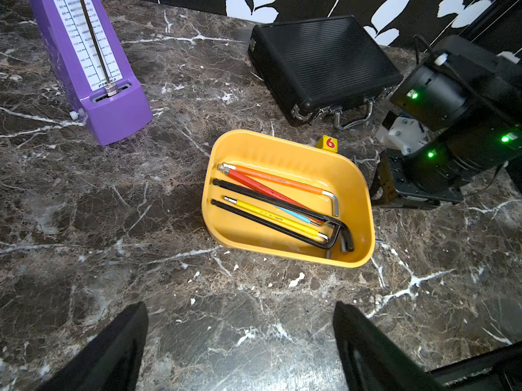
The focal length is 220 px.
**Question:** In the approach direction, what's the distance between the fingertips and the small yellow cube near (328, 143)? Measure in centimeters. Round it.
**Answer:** 33 centimeters

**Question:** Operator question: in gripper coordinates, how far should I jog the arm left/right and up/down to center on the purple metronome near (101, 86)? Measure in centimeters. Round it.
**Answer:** 18 centimeters to the left, then 7 centimeters up

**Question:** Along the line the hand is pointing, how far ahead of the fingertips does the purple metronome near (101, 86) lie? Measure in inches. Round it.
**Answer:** 10 inches

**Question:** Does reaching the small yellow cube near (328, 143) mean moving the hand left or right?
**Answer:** Right

